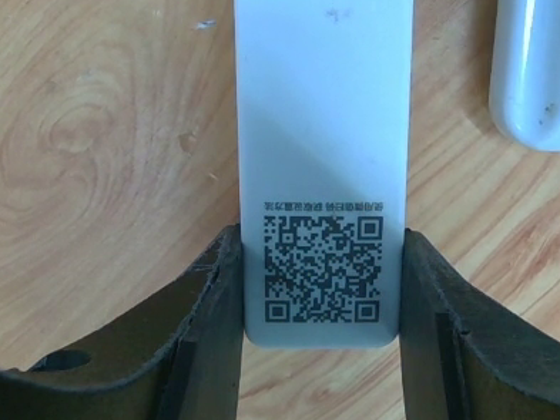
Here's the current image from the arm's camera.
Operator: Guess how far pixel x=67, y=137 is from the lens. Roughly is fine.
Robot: 6 in
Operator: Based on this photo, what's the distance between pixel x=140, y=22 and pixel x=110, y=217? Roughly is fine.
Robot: 2 in
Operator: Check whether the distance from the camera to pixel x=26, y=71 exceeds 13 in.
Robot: no
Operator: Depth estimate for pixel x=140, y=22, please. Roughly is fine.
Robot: 5 in
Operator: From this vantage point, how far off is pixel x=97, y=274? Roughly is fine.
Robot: 6 in
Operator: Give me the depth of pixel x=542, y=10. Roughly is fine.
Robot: 5 in
